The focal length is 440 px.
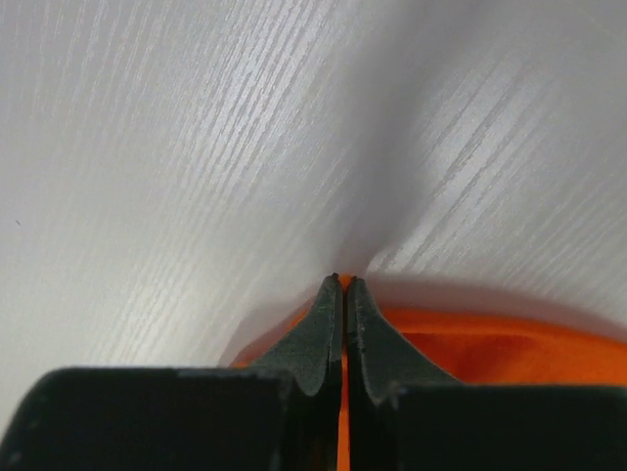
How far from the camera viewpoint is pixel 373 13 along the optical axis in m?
0.11

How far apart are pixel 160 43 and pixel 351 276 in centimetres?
9.2

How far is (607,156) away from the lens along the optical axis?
0.395 ft

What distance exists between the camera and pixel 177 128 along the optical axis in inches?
5.34

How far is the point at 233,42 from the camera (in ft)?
0.40

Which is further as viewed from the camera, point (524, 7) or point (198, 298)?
point (198, 298)

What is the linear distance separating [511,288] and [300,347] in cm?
9.3

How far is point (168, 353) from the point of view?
18.8 cm

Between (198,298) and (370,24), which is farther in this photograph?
(198,298)

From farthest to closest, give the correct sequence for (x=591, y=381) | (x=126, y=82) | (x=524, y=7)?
(x=591, y=381) > (x=126, y=82) > (x=524, y=7)

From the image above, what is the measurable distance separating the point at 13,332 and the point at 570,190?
0.722ft

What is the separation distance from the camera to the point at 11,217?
16.2cm

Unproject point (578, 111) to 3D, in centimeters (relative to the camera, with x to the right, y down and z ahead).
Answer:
(7.3, -3.4, 11.6)

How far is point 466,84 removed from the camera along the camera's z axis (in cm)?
11.7

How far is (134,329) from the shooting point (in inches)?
7.22

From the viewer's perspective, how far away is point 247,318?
172 mm

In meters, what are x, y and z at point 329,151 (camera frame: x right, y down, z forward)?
(0.005, -0.025, 0.132)

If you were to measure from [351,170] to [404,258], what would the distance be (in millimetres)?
36

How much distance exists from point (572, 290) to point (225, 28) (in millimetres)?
137

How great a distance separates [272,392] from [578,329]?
15.7 centimetres

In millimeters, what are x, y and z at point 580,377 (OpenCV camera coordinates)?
(101, 54, 158)

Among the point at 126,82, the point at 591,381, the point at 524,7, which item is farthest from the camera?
the point at 591,381
